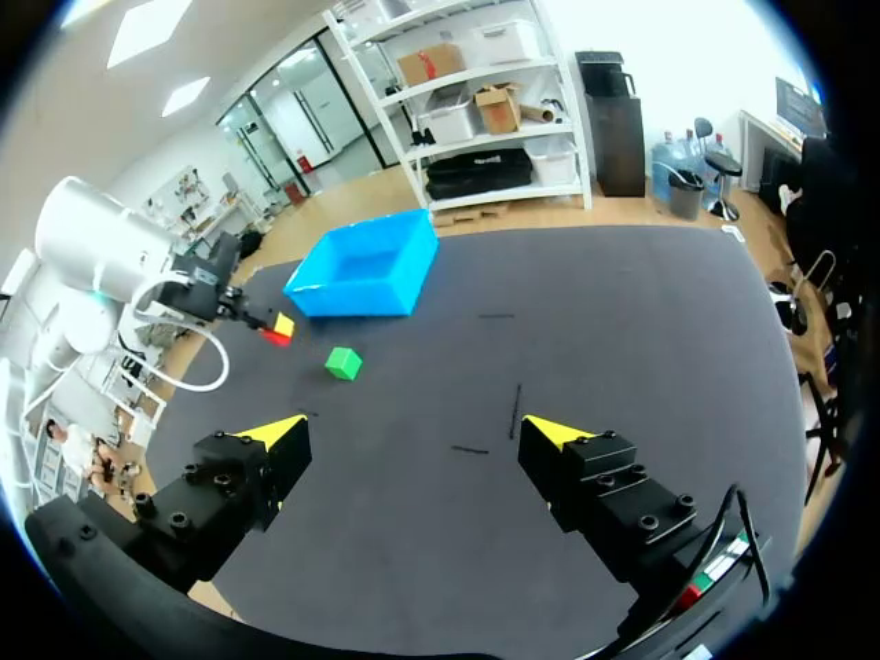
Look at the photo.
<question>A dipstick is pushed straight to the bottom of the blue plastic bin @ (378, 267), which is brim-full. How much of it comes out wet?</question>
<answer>~2.8 inches</answer>
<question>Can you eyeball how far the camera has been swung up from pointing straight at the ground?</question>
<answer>~43°</answer>
